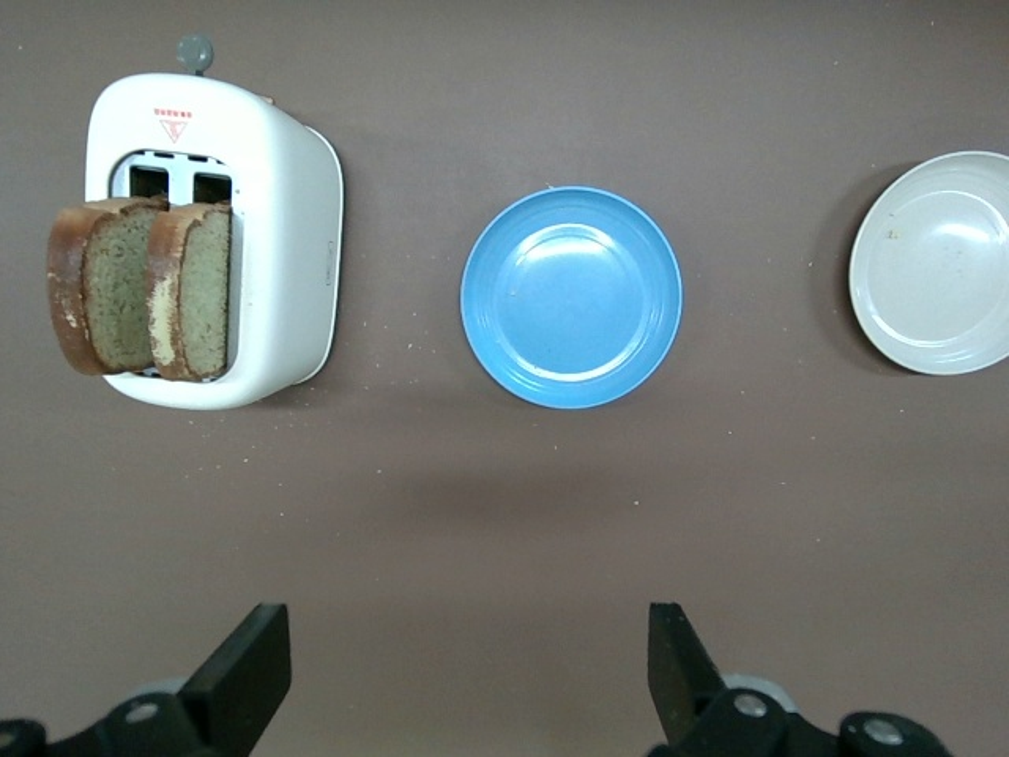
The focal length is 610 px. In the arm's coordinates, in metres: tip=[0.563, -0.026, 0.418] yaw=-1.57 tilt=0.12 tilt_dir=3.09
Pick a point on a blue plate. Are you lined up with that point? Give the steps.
Blue plate: at (573, 287)
Spot straight below the gripper: (501, 361)
Error right in the image ≈ 0.067 m
Error up in the image ≈ 0.066 m
Image right, in the arm's axes = (cos(yaw), sin(yaw)) = (cos(-1.57), sin(-1.57)) = (0.001, -1.000)
Image up, in the arm's axes = (-sin(yaw), cos(yaw)) = (1.000, 0.001)
Move = error right · image right + error up · image up = 0.067 · (0.001, -1.000) + 0.066 · (1.000, 0.001) = (0.066, -0.067) m
New position = tip + move = (0.563, -0.026) + (0.066, -0.067) = (0.629, -0.093) m
Length of the move = √(0.066² + (-0.067)²) = 0.094 m
Lined up (within 0.02 m)? 0.094 ≥ 0.02, so no
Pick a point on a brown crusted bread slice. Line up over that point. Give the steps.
Brown crusted bread slice: at (96, 267)
Spot straight below the gripper: (501, 361)
Error right in the image ≈ -0.224 m
Error up in the image ≈ 0.093 m
Image right, in the arm's axes = (cos(yaw), sin(yaw)) = (cos(-1.57), sin(-1.57)) = (0.001, -1.000)
Image up, in the arm's axes = (-sin(yaw), cos(yaw)) = (1.000, 0.001)
Move = error right · image right + error up · image up = -0.224 · (0.001, -1.000) + 0.093 · (1.000, 0.001) = (0.093, 0.224) m
New position = tip + move = (0.563, -0.026) + (0.093, 0.224) = (0.656, 0.198) m
Length of the move = √(0.093² + 0.224²) = 0.243 m
Lined up before the move (within 0.02 m)? 0.243 ≥ 0.02, so no
